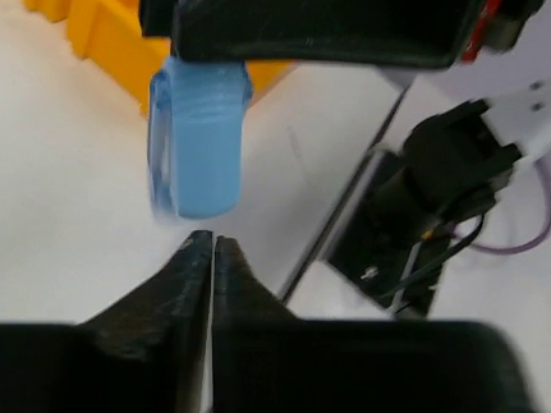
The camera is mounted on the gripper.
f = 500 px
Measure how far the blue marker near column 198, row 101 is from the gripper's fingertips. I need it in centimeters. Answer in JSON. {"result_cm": 4.6}
